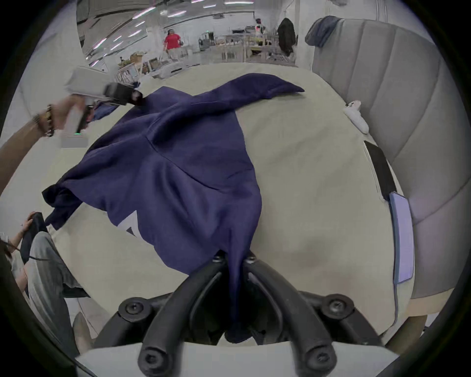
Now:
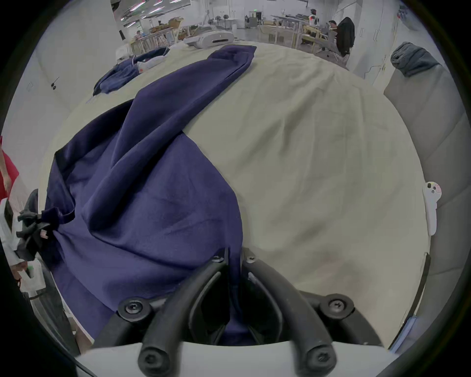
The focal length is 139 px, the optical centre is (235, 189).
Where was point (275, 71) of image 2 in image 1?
[208, 81]
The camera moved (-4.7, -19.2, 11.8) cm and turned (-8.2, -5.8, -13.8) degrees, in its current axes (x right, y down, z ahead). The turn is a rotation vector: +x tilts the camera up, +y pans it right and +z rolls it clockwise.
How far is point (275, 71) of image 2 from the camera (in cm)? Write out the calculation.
Match in image 1: (208, 81)
Lens distortion: too large to triangulate
Depth: about 23.0 cm
